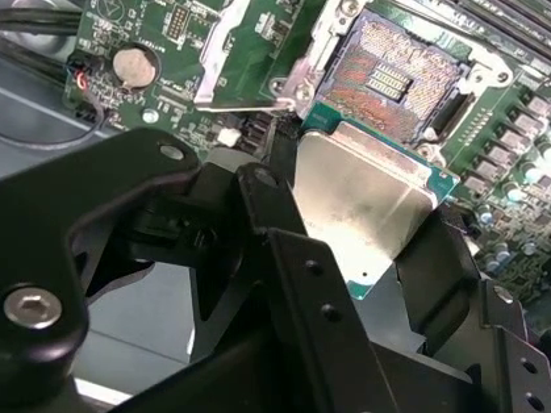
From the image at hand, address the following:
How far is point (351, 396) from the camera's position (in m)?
0.067

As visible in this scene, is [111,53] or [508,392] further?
[111,53]

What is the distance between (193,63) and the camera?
0.260 meters

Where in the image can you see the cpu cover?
(242, 32)

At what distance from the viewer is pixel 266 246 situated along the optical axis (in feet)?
0.303

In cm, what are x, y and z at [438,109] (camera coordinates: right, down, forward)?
(8.2, -4.8, 25.5)

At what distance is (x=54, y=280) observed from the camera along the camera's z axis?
0.070m

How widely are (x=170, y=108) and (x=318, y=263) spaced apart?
203mm

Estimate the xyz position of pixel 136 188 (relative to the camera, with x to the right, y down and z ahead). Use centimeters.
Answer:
(-2.5, -0.3, 9.6)

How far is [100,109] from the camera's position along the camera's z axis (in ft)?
0.876

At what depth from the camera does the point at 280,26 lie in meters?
0.244

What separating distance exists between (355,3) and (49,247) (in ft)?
0.631

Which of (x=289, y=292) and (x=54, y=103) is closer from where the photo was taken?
(x=289, y=292)

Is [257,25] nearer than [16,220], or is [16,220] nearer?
[16,220]

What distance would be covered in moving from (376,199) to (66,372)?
98 mm

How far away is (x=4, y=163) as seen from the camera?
23.5 cm

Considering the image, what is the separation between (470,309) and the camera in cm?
11.7

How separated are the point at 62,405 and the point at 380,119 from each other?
0.222m
